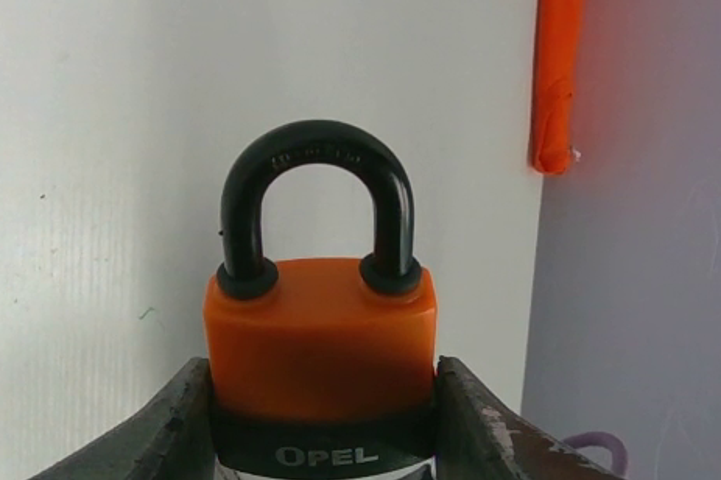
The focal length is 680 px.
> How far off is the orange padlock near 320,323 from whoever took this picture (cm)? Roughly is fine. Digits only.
12
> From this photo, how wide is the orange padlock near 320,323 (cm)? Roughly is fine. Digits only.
4
